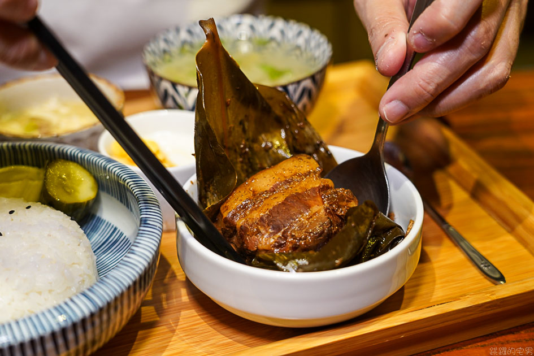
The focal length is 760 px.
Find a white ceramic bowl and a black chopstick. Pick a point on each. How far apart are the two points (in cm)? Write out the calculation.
White ceramic bowl: pixel (312, 285), depth ≈ 34.5 cm
Black chopstick: pixel (134, 145), depth ≈ 35.3 cm
Gap across the image ≈ 10.4 cm
Depth gap = 35.3 - 34.5 = 0.8 cm
Distance = √(gap across the image² + depth gap²) = √(10.4² + 0.8²) = 10.4 cm
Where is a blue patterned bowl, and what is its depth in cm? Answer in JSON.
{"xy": [232, 33], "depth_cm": 62.1}
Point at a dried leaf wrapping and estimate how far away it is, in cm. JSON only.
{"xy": [264, 144], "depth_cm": 44.0}
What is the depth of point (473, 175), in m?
0.497
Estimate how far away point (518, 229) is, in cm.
44.9
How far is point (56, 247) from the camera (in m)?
0.370
